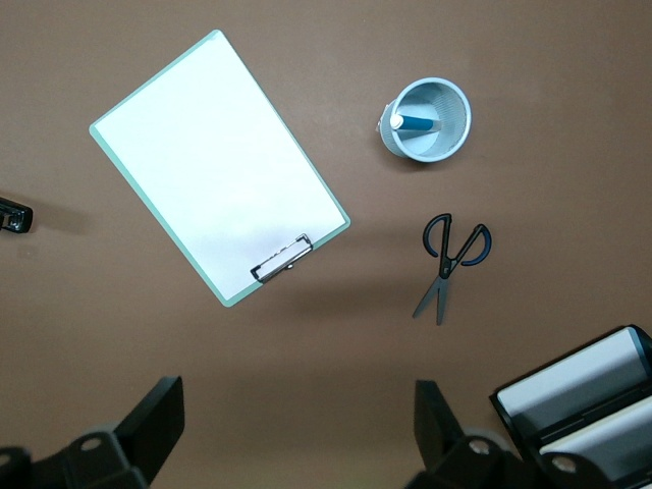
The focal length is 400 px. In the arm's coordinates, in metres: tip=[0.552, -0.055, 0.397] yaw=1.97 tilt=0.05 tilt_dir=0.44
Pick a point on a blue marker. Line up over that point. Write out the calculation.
Blue marker: pixel (415, 123)
Going straight down, the gripper lands at: (317, 241)
Error right in the image ≈ 0.125 m
Error up in the image ≈ 0.154 m
Image right, in the arm's axes = (cos(yaw), sin(yaw)) = (cos(1.97), sin(1.97)) = (-0.389, 0.921)
Image up, in the arm's axes = (-sin(yaw), cos(yaw)) = (-0.921, -0.389)
Move = error right * image right + error up * image up = 0.125 * (-0.389, 0.921) + 0.154 * (-0.921, -0.389) = (-0.190, 0.055) m
Target = tip + move = (0.552, -0.055) + (-0.190, 0.055) = (0.362, 0.000) m
Length of the move = sqrt((-0.190)^2 + 0.055^2) = 0.198 m
Already lined up (within 0.02 m)? 0.198 >= 0.02, so no
